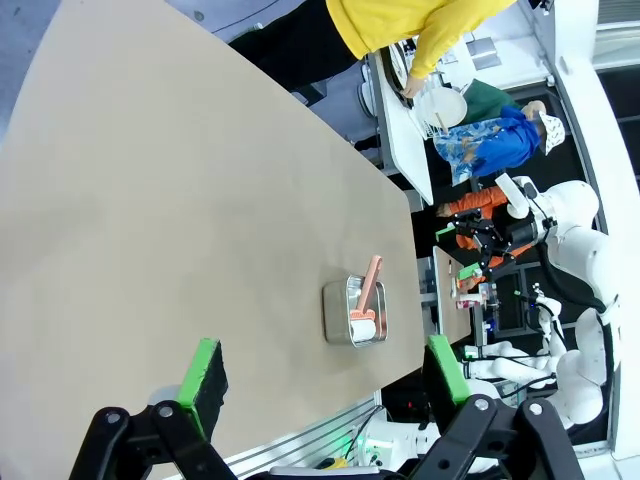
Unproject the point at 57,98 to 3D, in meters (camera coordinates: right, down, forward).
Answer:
(-0.255, -0.143, 0.267)

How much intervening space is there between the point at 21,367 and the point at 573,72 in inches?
196.46

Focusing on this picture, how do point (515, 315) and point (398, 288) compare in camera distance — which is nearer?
point (398, 288)

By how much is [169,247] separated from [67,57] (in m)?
0.24

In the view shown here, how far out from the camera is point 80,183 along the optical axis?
11.35 inches

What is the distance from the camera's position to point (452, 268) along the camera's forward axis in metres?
2.44

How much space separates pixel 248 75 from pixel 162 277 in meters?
0.37

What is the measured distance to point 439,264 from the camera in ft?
7.00

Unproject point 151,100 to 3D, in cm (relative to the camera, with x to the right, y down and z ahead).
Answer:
(-19.9, -17.1, 37.5)

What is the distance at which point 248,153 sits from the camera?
523mm

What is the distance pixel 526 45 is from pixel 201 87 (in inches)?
175.44

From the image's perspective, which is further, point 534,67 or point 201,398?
point 534,67

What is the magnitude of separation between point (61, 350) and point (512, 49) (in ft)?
15.46

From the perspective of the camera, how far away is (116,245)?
0.32 m

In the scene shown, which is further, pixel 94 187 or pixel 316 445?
pixel 316 445

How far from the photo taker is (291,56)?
111.9cm

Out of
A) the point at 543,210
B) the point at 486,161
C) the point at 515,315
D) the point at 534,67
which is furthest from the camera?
the point at 515,315

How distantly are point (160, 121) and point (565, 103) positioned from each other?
182.86 inches

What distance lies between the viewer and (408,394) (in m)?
2.37

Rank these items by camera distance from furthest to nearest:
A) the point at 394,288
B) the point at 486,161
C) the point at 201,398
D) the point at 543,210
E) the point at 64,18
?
the point at 486,161, the point at 394,288, the point at 543,210, the point at 64,18, the point at 201,398

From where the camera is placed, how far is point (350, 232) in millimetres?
788

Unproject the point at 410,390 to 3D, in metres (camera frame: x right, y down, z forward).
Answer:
(0.642, 1.023, 2.371)

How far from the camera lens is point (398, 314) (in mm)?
971
